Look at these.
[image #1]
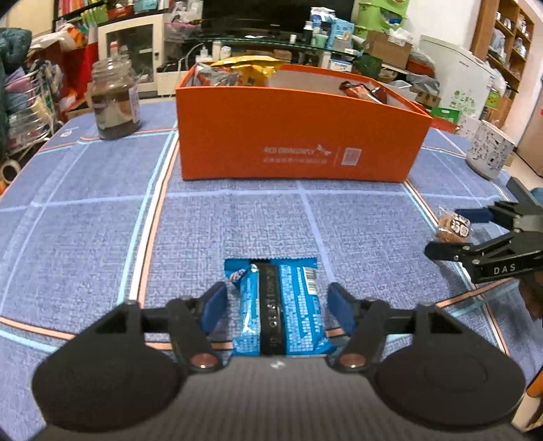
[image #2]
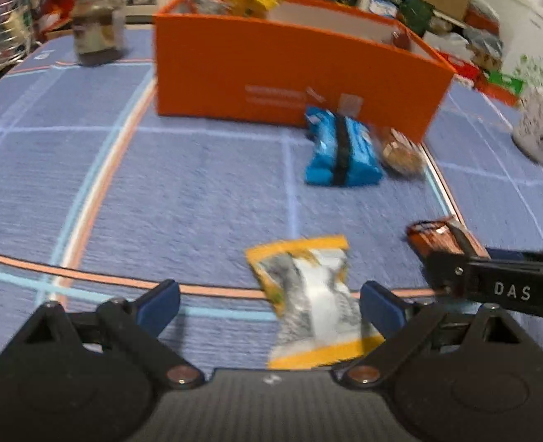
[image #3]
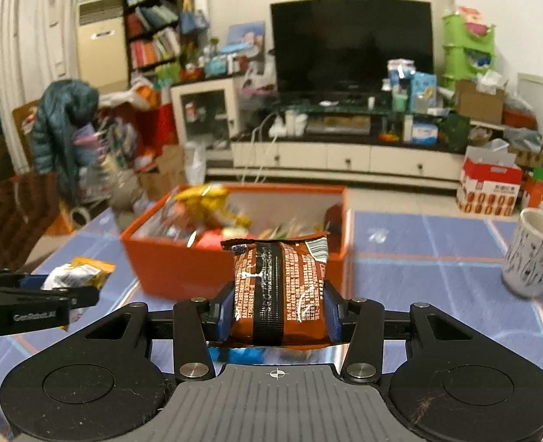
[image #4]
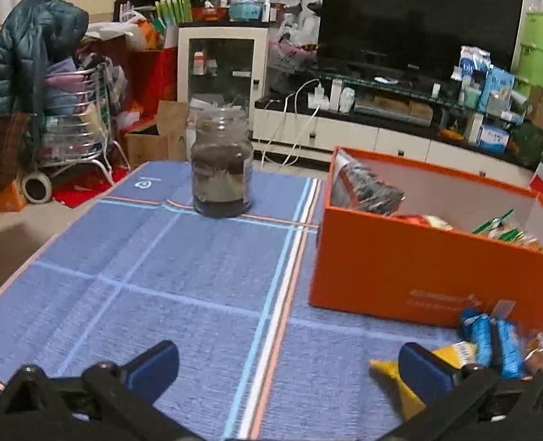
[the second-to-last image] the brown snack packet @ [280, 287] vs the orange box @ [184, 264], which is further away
orange box
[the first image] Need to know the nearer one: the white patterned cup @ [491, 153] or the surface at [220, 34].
white patterned cup @ [491, 153]
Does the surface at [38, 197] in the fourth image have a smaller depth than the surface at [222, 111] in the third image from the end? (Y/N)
N
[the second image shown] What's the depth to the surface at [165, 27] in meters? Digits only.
0.203
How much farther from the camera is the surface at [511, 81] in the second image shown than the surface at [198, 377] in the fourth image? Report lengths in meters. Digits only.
0.944
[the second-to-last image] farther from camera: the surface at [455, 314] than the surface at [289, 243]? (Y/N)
Y
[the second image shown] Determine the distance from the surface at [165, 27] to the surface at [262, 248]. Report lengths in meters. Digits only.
0.191
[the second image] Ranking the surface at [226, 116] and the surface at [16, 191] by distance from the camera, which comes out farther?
surface at [226, 116]
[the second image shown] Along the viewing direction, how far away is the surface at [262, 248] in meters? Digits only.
0.192
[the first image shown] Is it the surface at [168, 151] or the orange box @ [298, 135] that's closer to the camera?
orange box @ [298, 135]
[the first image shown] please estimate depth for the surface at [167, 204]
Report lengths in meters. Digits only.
0.230
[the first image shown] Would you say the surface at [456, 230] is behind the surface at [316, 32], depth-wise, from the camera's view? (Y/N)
N
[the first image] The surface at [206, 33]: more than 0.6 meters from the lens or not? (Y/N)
Y
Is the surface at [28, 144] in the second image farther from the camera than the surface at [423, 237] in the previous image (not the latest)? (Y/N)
N
